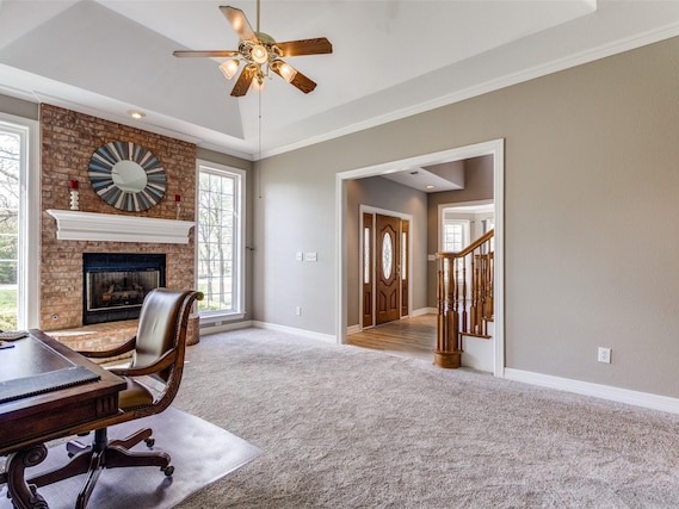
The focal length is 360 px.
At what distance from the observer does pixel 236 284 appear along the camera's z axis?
5.99m

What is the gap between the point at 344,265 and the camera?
4985 millimetres

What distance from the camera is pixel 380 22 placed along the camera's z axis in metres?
3.21

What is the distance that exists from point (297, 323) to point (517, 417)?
3.40 m

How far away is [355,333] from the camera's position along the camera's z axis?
19.1 ft

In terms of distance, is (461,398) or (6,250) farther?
(6,250)

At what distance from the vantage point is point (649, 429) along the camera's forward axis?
251cm

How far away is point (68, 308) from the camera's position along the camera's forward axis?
4154 millimetres

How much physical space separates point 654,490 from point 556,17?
3.14m

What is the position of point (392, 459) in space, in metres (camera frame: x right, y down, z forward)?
(0.31, 1.23, 2.16)

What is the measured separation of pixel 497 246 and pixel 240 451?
2897 millimetres

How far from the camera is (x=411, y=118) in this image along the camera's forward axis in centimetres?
428

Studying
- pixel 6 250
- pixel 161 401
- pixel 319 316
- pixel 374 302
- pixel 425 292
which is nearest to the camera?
pixel 161 401

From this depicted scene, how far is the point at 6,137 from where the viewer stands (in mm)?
3837

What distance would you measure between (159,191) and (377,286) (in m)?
3.78

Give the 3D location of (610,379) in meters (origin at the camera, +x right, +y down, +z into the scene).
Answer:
(2.26, 1.05, 3.04)

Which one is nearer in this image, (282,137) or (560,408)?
(560,408)

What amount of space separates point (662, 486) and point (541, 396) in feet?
3.86

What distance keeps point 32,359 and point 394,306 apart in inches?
228

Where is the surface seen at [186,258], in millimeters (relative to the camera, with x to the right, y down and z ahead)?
(-2243, 53, 5282)

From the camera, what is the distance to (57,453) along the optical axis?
85.9 inches

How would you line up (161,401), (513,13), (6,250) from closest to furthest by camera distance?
(161,401)
(513,13)
(6,250)
